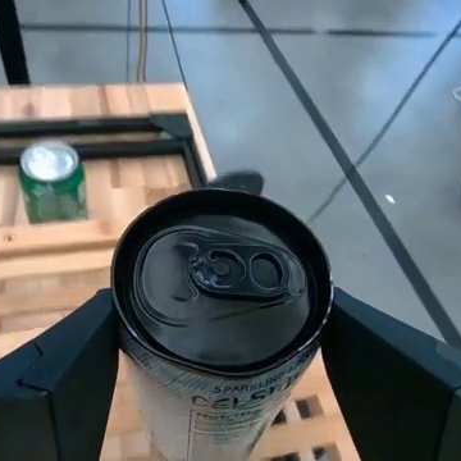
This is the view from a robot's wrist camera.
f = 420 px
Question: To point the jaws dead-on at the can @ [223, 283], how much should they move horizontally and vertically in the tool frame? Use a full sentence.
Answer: The planar move that aligns the end effector with the can @ [223, 283] is 0.1 inches to the left and 0.4 inches up.

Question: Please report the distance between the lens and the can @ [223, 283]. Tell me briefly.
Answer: The depth of the can @ [223, 283] is 3.8 inches.

